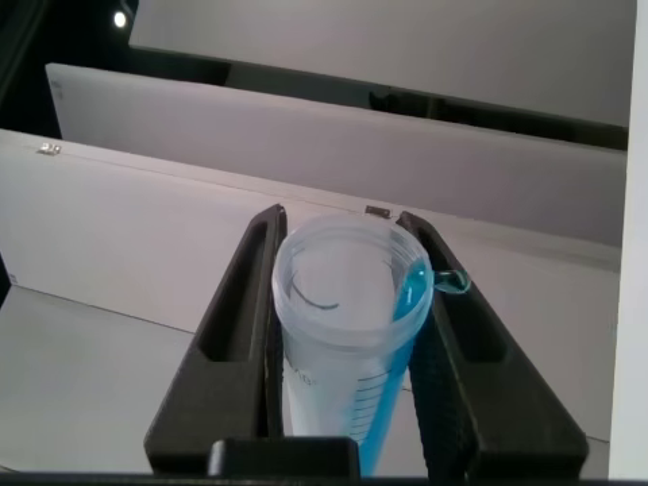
1. Would you say the spot at (555, 353) is behind the spot at (181, 294), depth-wise, from the camera's view?
[A] No
[B] Yes
[A] No
2. Would you say the spot at (212, 29) is behind the spot at (180, 276), depth-wise, from the camera's view?
[A] Yes
[B] No
[A] Yes
3. Would you say the spot at (602, 382) is behind the spot at (146, 361), depth-wise, from the camera's view?
[A] No
[B] Yes
[A] No
4. What distance separates the spot at (550, 299) from the camera?
[A] 31.8 in
[B] 21.2 in
[C] 47.8 in
[A] 31.8 in
5. In the actual world, the spot at (146, 361) is how far from the spot at (550, 299)?
[A] 36.4 in
[B] 77.6 in
[A] 36.4 in
